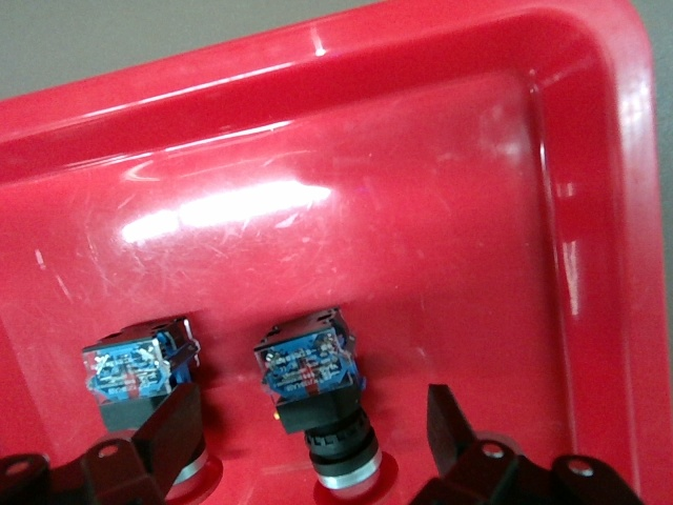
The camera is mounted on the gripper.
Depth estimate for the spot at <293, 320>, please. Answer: The spot at <293, 320> is at a depth of 0.180 metres.
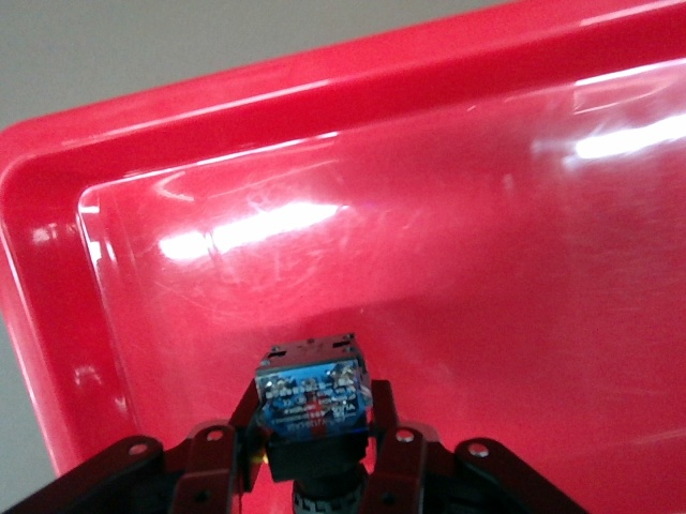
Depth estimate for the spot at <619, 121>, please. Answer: The spot at <619, 121> is at a depth of 0.163 metres.
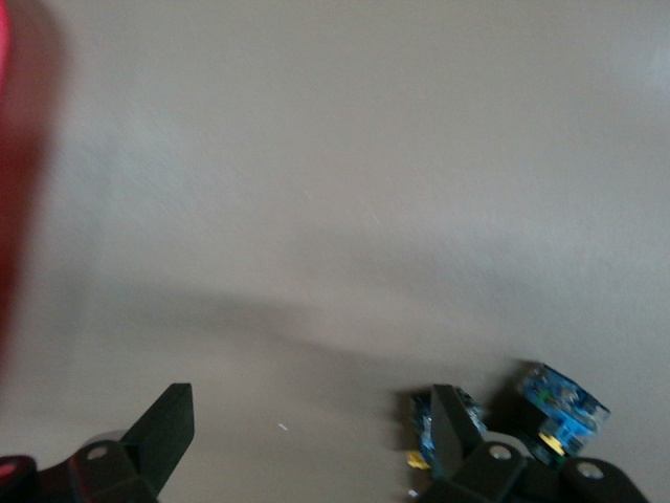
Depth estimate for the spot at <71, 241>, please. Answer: The spot at <71, 241> is at a depth of 0.227 metres.
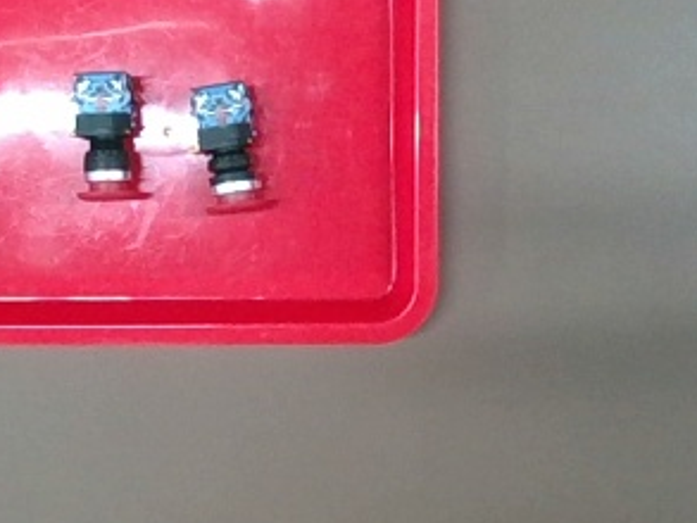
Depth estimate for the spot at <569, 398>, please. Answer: The spot at <569, 398> is at a depth of 0.608 metres.
